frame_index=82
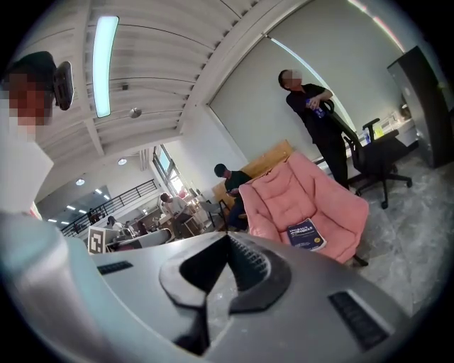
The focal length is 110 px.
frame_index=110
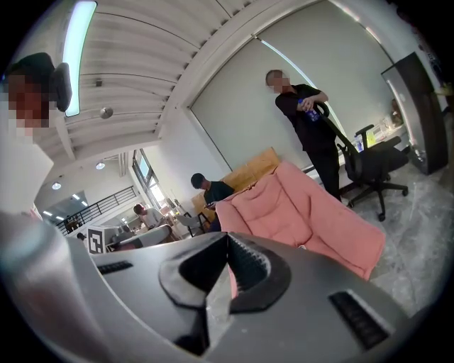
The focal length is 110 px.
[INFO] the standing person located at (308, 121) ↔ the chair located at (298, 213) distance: 0.80 meters
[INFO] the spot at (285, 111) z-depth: 0.82 meters
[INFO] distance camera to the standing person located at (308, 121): 0.74 meters
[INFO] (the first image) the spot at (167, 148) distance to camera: 3.61 meters
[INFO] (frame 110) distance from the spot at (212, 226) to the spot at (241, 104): 1.82 meters
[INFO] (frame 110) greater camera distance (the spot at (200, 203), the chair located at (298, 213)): the spot at (200, 203)
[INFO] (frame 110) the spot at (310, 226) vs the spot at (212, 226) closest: the spot at (310, 226)
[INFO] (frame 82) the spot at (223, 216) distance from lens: 2.17 meters
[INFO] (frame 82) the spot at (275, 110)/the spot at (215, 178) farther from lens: the spot at (215, 178)
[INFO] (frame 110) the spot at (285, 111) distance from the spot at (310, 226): 0.96 meters
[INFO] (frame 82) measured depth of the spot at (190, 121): 2.23 meters
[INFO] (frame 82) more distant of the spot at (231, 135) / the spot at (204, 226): the spot at (204, 226)
